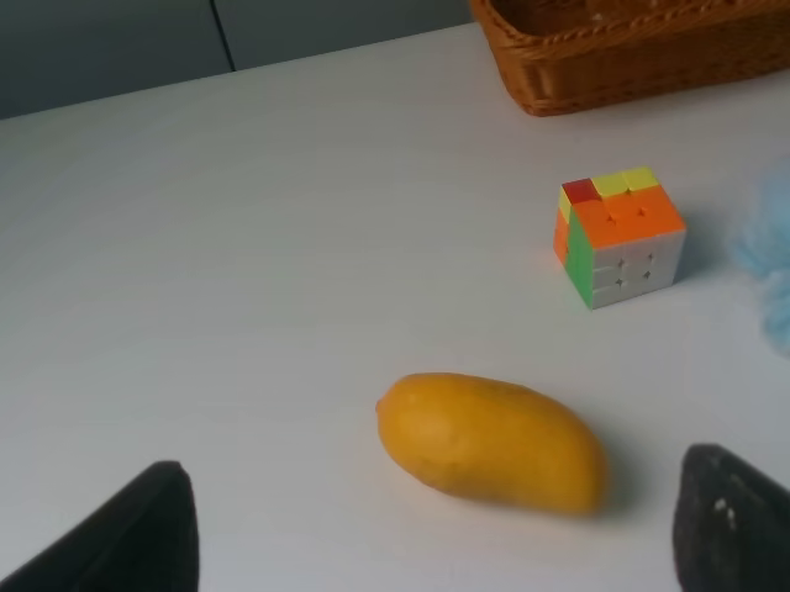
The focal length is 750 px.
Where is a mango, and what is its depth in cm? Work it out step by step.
Position in the image: (478, 438)
Edges: (378, 423), (605, 458)
Size in pixels = sqrt((605 - 378)^2 + (458 - 423)^2) = 230 px
Actual size ≈ 11.6 cm
Distance from the camera = focal length * actual size / size in pixels = 750 * 11.6 / 230 = 37.8 cm
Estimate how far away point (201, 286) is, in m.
0.52
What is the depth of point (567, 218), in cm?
46.6
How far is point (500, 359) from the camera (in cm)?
45.9
